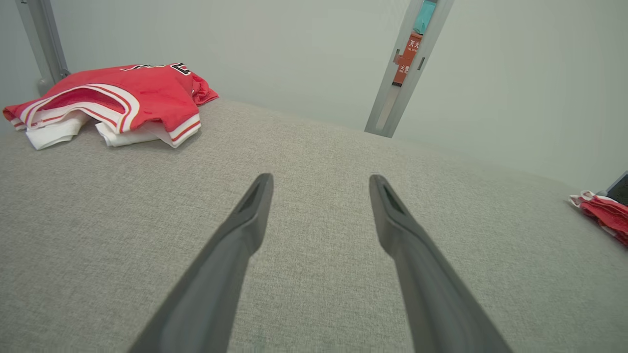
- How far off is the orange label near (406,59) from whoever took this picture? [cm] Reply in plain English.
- Measured from the camera, the orange label near (406,59) is 66.8 cm away.
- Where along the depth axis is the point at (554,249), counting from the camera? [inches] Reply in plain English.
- Along the camera's viewing axis, the point at (554,249) is 11.4 in out.
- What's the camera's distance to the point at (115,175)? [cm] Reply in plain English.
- Relative to the camera, the point at (115,175) sits at a depth of 24.0 cm.
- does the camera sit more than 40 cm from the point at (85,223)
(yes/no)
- no
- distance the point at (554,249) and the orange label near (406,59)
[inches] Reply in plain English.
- The real-world distance between the point at (554,249) and the orange label near (406,59) is approximately 22.1 in.
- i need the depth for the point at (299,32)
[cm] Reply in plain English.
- The camera is separated from the point at (299,32) by 64.1 cm.
